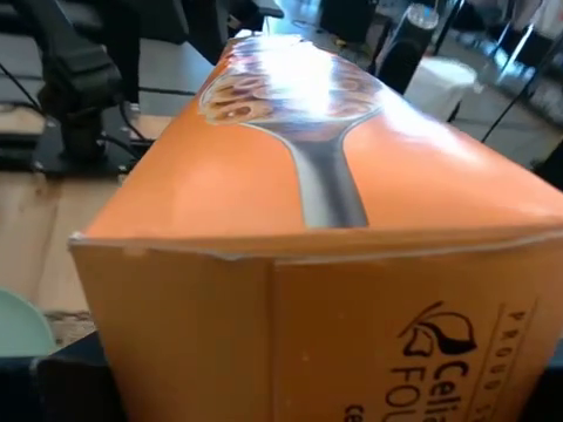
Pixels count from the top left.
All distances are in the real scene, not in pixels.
Please give distance of the point at (487, 101) from the point at (535, 318). Use a full sentence.
Going straight from the point at (487, 101) to the point at (535, 318) covers 483.2cm.
Depth to the point at (123, 145), please. Use a full sentence.
From where the picture was taken, the point at (123, 145) is about 56.7cm away.
For the point at (535, 318) and the point at (25, 311), whose distance to the camera is larger? Use a full sentence.
Of the point at (535, 318) and the point at (25, 311), the one sitting further away is the point at (25, 311).
Work out how far the point at (542, 45) is from the camera's viewpoint. Use a full sentence.
The distance from the camera to the point at (542, 45) comes out to 457.0cm.
From where the camera stands, is the point at (487, 101) or the point at (108, 394) closer? Use a full sentence.
In this photo, of the point at (487, 101) and the point at (108, 394), the one closer to the camera is the point at (108, 394).
Checking: how far is the point at (123, 145) from the point at (542, 45)? Tell me briefly.
Straight-line distance, the point at (123, 145) to the point at (542, 45): 555.2cm.
